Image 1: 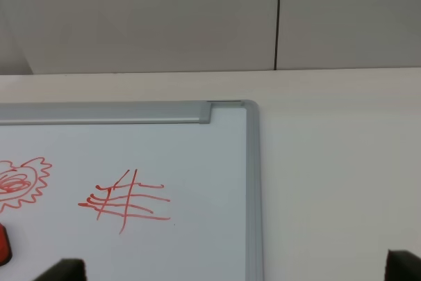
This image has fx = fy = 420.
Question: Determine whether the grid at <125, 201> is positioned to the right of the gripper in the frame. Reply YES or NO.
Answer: NO

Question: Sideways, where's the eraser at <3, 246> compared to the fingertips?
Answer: I need to move sideways to line up with the eraser at <3, 246>, and the move is 225 mm to the left.

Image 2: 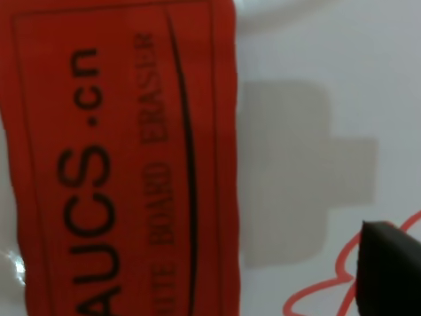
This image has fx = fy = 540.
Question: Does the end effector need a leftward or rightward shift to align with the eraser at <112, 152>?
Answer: Aligning the TCP with the eraser at <112, 152> requires a shift to the left.

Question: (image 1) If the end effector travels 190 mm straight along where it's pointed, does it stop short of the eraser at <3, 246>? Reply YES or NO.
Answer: YES

